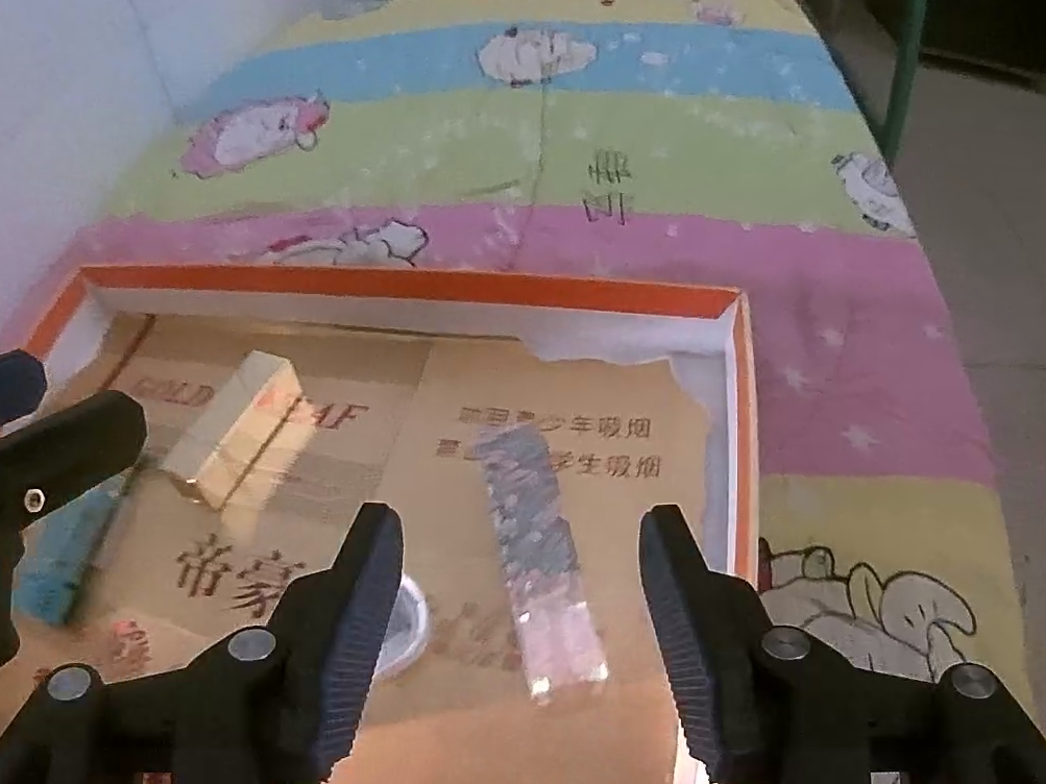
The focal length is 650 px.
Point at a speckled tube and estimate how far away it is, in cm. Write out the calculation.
Pixel: (542, 558)
Edge pixels: (500, 566), (576, 547)
Size in the image = √((576 - 500)² + (566 - 547)²) = 78 px
Physical size ≈ 2.0 cm
Distance from the camera = focal length × physical size / size in the image = 650 × 2.0 / 78 = 16.7 cm
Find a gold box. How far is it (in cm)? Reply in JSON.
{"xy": [246, 431], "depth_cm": 20.4}
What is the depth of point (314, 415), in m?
0.223
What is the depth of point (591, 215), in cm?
28.7
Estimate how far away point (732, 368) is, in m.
0.197
